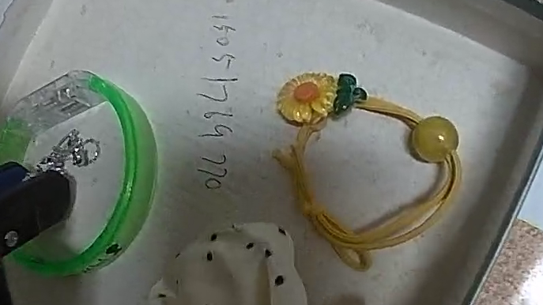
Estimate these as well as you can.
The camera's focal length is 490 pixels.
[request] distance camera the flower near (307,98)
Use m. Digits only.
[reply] 0.147
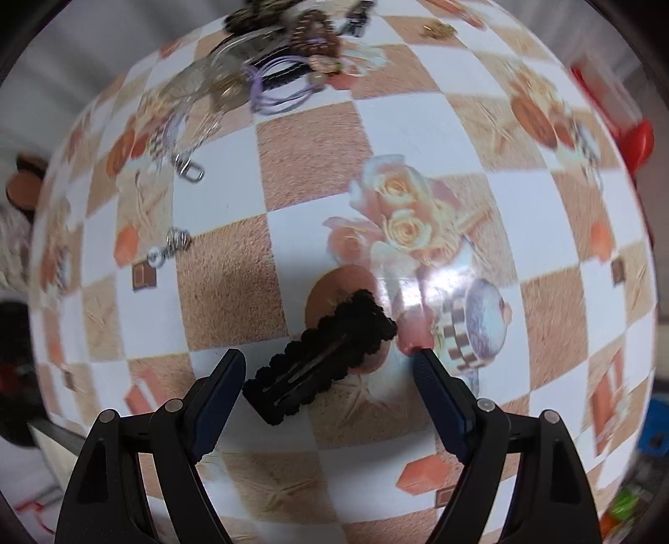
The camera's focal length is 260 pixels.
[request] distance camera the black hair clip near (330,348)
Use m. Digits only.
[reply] 0.117
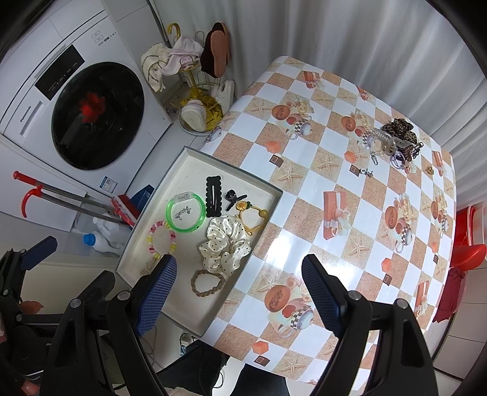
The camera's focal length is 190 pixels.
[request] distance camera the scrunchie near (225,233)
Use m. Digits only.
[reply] 0.311
